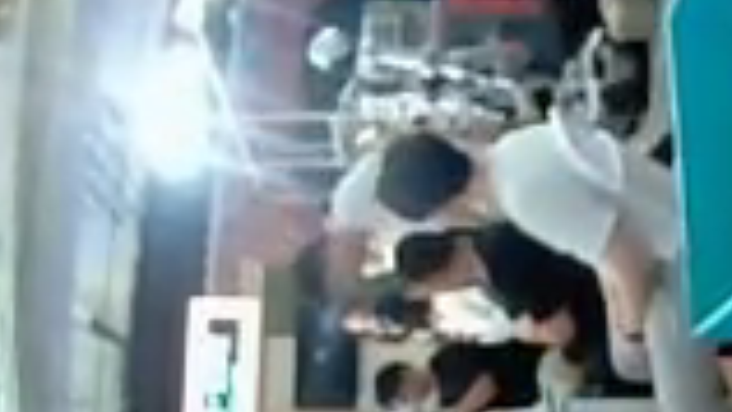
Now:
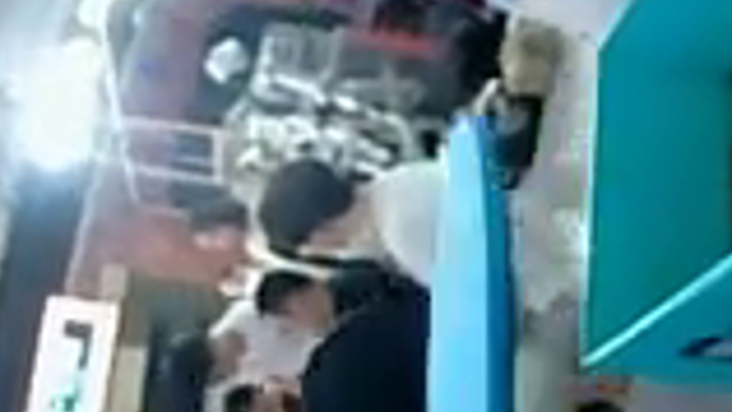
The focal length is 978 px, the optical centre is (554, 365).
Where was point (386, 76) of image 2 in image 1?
[490, 41]
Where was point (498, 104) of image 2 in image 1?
[604, 52]
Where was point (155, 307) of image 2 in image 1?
[296, 295]
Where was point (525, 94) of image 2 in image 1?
[631, 40]
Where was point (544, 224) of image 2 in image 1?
[661, 175]
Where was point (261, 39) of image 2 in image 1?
[360, 21]
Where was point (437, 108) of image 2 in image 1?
[546, 65]
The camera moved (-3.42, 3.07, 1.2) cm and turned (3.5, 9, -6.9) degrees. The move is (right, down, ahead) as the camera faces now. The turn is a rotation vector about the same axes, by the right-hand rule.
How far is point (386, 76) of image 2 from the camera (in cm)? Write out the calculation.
Same point in image 1: (490, 41)
Lens distortion: too large to triangulate
Depth ≈ 482.3 cm
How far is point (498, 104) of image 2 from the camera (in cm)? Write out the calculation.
Same point in image 1: (604, 52)
Lens distortion: too large to triangulate
Depth ≈ 461.0 cm
